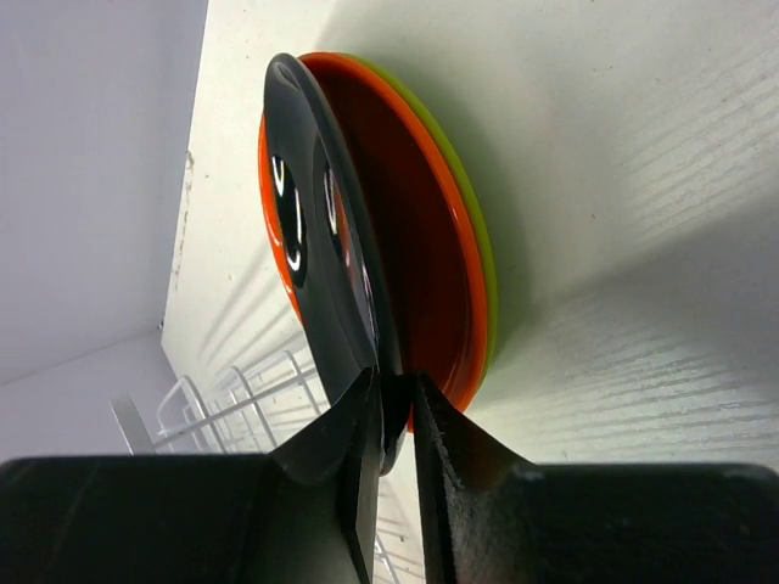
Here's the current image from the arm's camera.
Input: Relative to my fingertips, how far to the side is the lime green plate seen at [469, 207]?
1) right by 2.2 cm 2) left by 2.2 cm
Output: 1
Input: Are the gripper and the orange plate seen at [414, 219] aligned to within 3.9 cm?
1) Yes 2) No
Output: 1
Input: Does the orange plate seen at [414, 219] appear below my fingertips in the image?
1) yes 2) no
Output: 2
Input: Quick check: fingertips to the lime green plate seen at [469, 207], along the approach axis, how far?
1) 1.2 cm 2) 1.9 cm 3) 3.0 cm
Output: 3
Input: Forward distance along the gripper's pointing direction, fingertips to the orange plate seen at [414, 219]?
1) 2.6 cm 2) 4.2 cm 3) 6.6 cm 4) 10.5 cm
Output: 2
